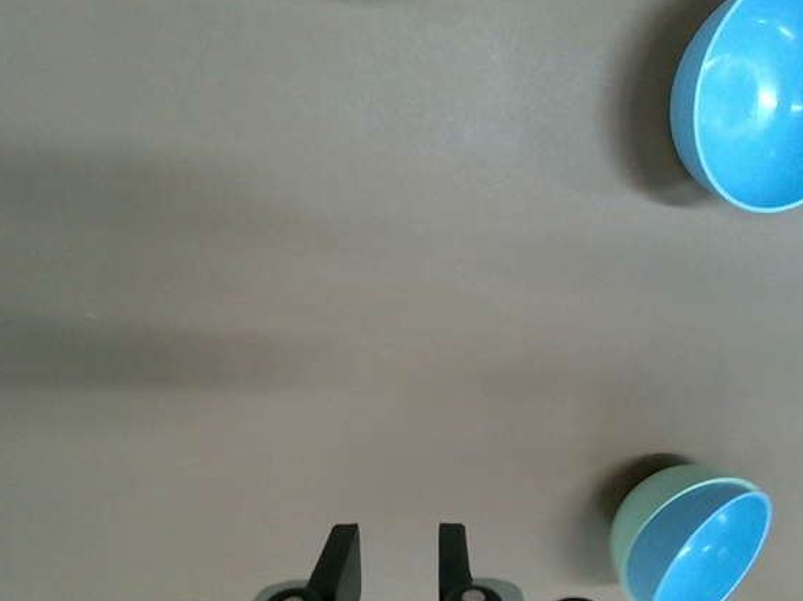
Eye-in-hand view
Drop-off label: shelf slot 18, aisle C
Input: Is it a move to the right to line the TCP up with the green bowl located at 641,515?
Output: yes
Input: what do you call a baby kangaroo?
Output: A baby kangaroo is called a joey.
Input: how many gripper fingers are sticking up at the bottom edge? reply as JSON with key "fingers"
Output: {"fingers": 2}
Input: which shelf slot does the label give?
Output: Shelf slot 18
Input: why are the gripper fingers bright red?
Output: They aren't red, they're black.
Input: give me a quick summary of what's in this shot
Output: A plain greyish surface with a blue bowl at the top right, a blue bowl nested in a pale green one at the bottom right, and black gripper fingers at the bottom edge.
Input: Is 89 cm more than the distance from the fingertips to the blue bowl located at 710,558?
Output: yes
